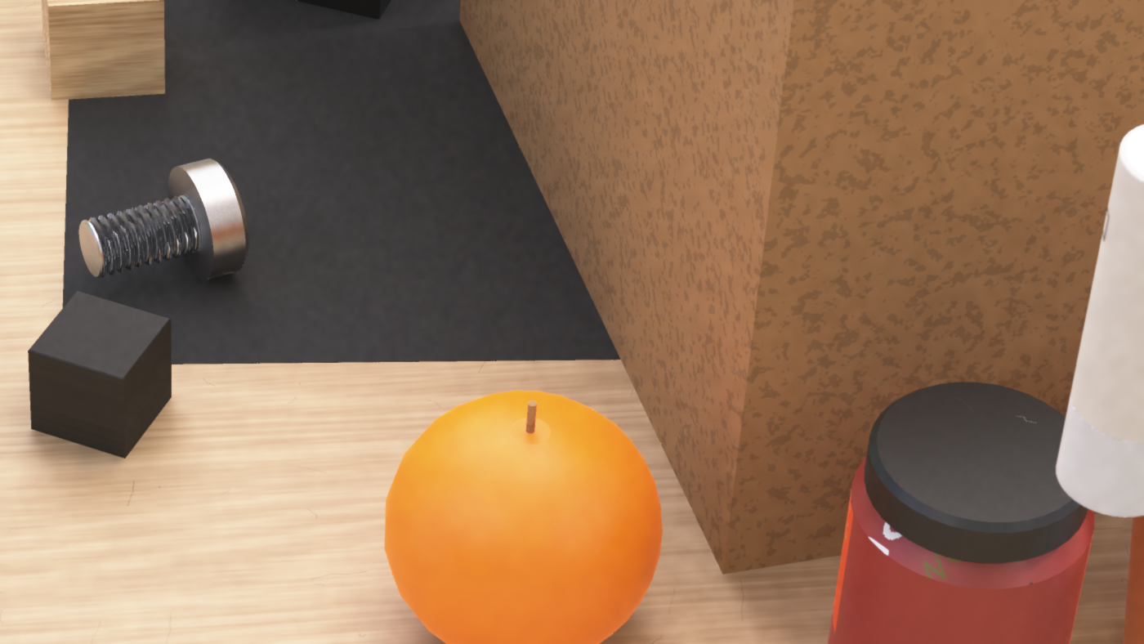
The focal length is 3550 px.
Next, the distance between the spot at pixel x=82, y=583 and the block at x=100, y=373.
=> About 6.7cm apart.
Next, the distance between the bolt at x=174, y=227 and the spot at pixel x=498, y=484.
=> About 20.3cm apart.
Next, the distance between the spot at pixel x=132, y=379 and the jar at x=962, y=525.
=> About 27.4cm apart.
Next, the distance between the spot at pixel x=1121, y=181 and the spot at pixel x=1083, y=308.
=> About 47.0cm apart.
Next, the distance between the spot at pixel x=864, y=192 and the spot at pixel x=726, y=452.
=> About 10.2cm apart.
